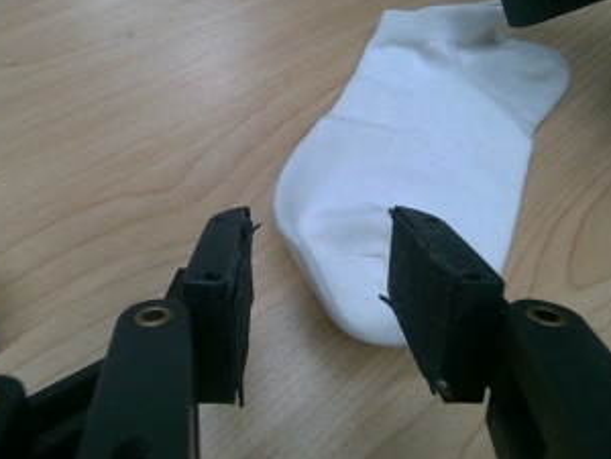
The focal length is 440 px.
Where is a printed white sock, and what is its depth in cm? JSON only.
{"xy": [420, 141], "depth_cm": 17.1}
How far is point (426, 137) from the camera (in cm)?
17.3
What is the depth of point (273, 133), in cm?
17.7
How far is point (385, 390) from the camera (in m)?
0.121
